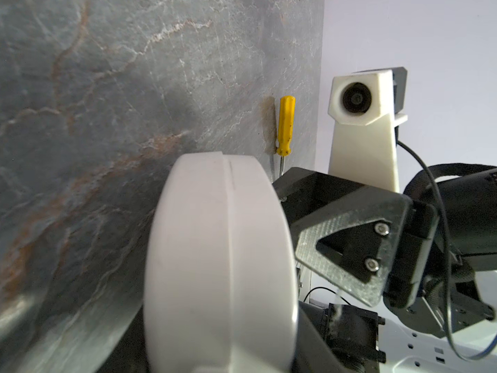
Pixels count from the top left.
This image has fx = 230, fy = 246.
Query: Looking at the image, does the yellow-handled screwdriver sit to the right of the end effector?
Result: yes
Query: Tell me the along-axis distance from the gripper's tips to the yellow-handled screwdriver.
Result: 205 millimetres
